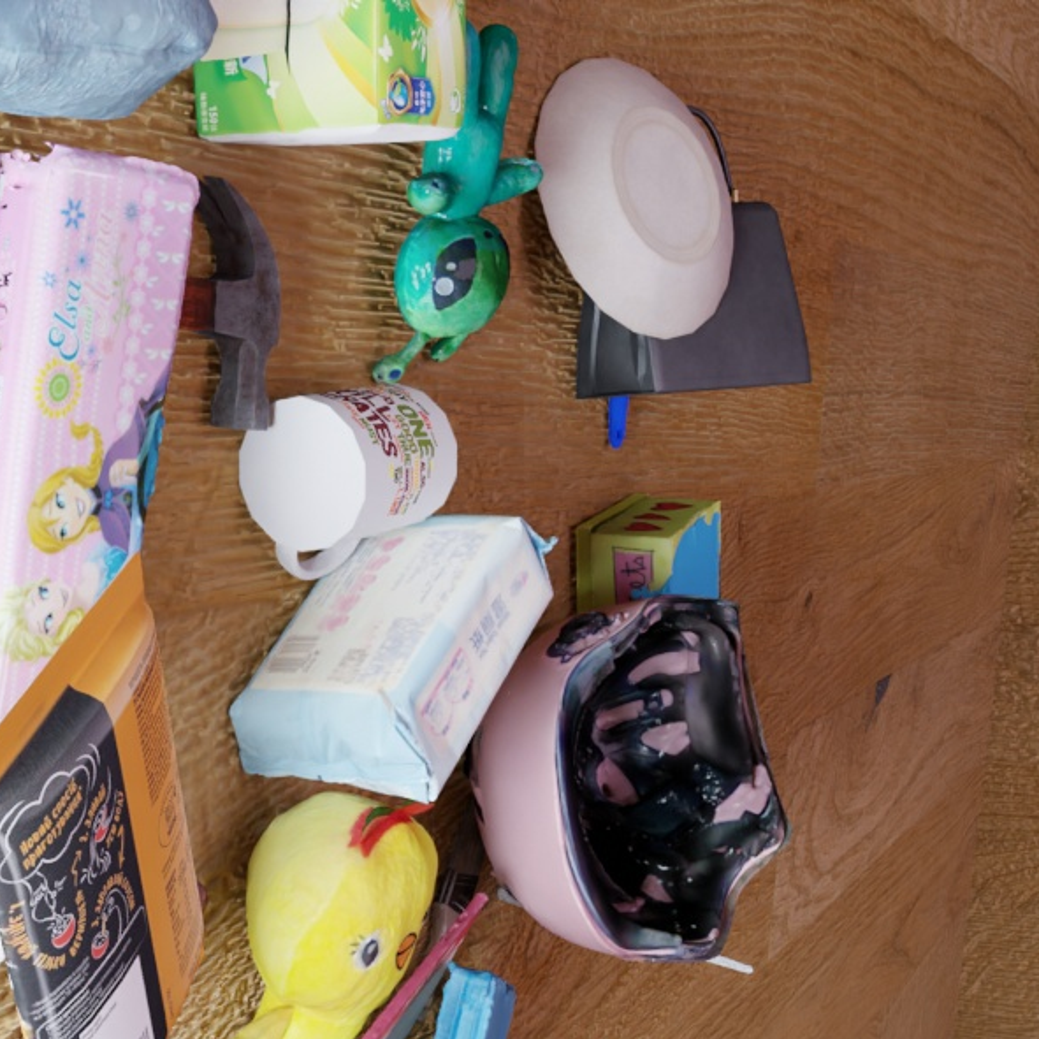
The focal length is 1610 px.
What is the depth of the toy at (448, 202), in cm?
88.0
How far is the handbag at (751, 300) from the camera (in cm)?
113.3
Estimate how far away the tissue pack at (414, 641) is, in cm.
84.5
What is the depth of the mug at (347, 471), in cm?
82.2
